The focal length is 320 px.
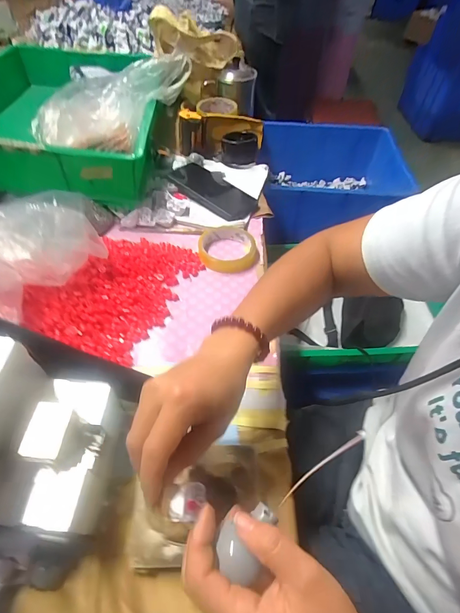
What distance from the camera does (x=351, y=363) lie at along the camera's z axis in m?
0.769

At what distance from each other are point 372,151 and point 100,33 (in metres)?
1.018

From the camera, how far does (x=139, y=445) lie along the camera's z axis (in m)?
0.193

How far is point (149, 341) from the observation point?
1.379 feet

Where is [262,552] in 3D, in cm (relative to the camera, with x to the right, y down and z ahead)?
(1.8, 14.2, 16.5)

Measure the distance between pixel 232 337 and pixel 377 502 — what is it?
0.252 m

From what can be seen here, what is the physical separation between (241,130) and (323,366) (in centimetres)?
55.3

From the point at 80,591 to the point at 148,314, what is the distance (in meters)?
0.309

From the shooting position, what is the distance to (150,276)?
0.491 metres

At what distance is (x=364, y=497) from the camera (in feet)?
1.119

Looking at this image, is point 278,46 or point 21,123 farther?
point 278,46

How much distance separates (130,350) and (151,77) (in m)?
0.591

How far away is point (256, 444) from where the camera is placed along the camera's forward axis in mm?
332

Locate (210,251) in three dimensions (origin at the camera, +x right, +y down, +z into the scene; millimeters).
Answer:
(-35, -80, 551)

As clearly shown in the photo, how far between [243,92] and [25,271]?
704 mm

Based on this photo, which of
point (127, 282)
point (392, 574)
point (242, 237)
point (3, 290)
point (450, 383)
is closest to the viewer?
point (450, 383)

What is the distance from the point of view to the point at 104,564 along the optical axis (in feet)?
0.819

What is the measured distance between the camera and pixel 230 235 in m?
0.568

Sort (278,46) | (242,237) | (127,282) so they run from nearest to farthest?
(127,282) → (242,237) → (278,46)

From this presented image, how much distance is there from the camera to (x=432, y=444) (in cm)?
24.4

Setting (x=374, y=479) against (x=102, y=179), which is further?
(x=102, y=179)

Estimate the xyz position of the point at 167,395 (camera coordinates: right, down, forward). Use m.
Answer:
(-0.041, 0.059, 0.199)

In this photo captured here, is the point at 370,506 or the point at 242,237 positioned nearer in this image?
the point at 370,506
